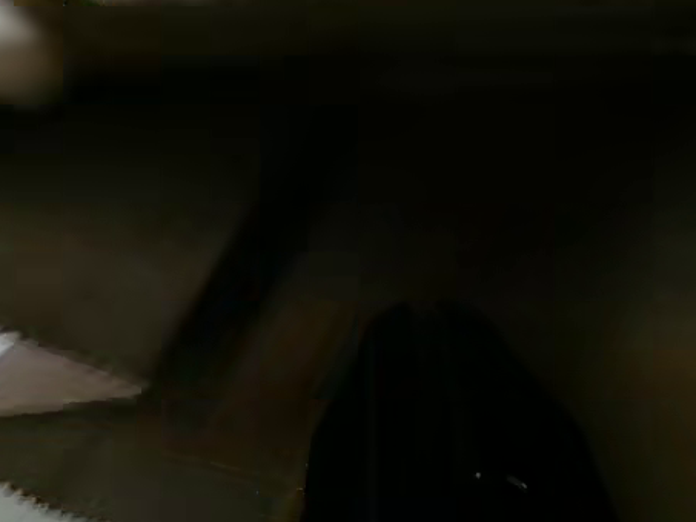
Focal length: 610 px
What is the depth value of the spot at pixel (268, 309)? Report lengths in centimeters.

The depth is 12.2 cm.

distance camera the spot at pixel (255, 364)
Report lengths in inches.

Approximately 4.5 in.

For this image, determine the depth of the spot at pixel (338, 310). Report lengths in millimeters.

122 mm or so.

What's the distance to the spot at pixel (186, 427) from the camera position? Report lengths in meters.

The depth is 0.104 m.

